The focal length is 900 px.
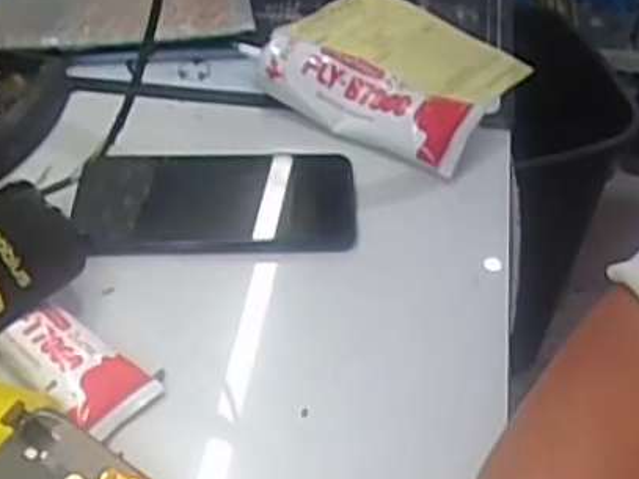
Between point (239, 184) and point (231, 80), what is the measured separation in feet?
0.359

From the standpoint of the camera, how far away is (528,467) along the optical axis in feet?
1.124

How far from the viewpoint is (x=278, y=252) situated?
0.503 m

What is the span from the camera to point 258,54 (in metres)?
0.601

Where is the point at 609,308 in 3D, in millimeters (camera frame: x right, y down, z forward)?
(130, 31, 397)

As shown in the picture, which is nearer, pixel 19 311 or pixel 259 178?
pixel 19 311

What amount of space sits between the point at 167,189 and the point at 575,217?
2.199 feet

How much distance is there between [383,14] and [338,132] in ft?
0.497

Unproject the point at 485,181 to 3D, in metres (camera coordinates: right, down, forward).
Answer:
(0.101, -0.035, 0.540)

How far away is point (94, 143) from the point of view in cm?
57.9

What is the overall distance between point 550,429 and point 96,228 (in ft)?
0.872

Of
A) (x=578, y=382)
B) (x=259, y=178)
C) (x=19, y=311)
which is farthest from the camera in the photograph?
(x=259, y=178)

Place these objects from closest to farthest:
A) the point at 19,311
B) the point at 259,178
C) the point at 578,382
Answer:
the point at 578,382, the point at 19,311, the point at 259,178

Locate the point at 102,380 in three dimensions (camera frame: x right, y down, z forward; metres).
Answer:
(-0.102, 0.067, 0.436)

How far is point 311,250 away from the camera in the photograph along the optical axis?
504 mm

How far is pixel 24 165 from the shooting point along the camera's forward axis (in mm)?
558

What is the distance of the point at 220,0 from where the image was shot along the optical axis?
65.3cm

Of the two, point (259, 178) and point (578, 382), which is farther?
point (259, 178)

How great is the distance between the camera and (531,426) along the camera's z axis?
360 millimetres

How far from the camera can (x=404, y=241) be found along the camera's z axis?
51.2 cm

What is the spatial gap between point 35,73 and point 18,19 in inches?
1.72

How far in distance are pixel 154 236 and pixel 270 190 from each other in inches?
2.88
